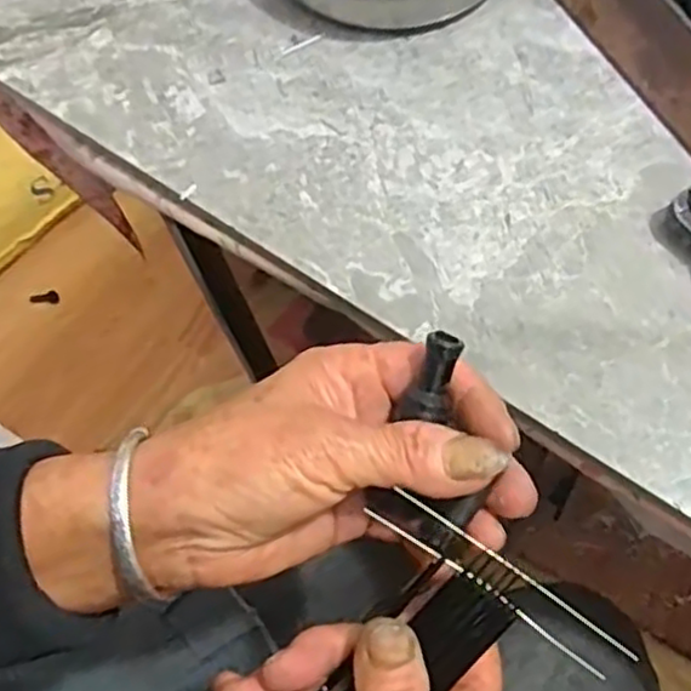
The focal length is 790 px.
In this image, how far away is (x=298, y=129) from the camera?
39.6cm

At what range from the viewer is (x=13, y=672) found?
46.5 cm

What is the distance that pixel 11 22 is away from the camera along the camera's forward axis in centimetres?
44.0

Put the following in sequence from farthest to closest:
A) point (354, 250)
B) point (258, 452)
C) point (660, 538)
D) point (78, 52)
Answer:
point (660, 538) > point (78, 52) > point (354, 250) > point (258, 452)

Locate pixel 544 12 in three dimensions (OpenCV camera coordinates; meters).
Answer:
(0.103, -0.168, 0.414)

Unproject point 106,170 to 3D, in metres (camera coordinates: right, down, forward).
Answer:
(-0.112, -0.082, 0.414)

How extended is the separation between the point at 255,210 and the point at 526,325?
134 mm

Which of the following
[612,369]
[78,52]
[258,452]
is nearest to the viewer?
[258,452]

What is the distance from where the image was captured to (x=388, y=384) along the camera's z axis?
289 millimetres

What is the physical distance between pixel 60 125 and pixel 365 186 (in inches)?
5.98

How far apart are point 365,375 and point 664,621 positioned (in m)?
0.91

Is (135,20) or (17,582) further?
(135,20)

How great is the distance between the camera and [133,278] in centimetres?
134.5

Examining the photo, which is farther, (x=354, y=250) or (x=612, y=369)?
(x=354, y=250)

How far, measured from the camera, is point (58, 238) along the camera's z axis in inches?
53.05

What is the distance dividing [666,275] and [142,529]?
9.47 inches

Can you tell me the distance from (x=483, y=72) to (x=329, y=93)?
76mm

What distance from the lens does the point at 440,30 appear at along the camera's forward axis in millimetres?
411

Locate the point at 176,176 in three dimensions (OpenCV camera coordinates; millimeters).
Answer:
(-75, -76, 392)

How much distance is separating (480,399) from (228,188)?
17.3cm

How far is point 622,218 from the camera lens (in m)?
0.36

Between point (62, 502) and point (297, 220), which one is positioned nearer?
point (62, 502)

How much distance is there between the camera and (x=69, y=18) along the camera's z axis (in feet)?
1.44
